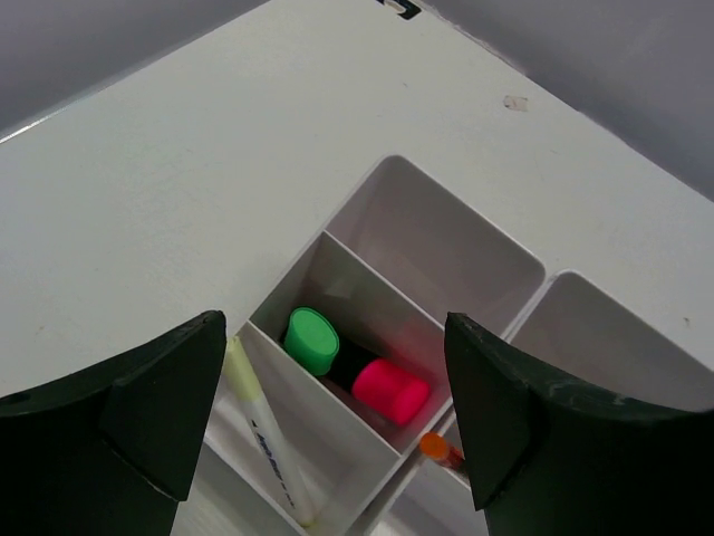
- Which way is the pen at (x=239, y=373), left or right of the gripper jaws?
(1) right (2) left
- 2
